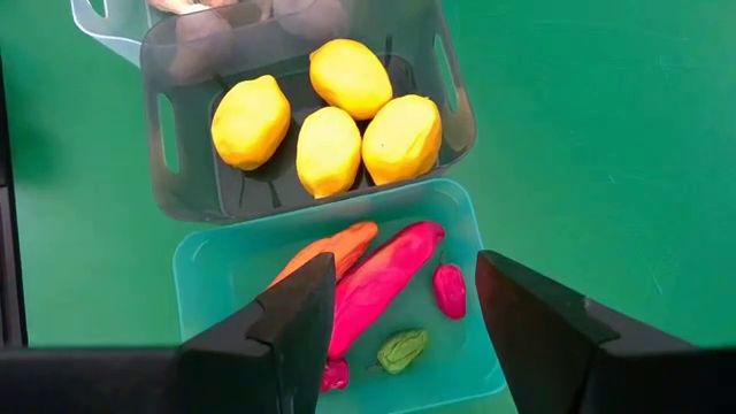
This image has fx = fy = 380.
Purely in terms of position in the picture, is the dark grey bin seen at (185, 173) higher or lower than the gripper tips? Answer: Higher.
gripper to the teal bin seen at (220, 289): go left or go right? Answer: Left.
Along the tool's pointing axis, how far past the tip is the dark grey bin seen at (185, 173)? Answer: 167 millimetres.
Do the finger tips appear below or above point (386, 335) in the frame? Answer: Above.
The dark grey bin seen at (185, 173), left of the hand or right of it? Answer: Left.
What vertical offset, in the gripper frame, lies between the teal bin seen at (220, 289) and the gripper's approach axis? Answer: Down 98 millimetres.
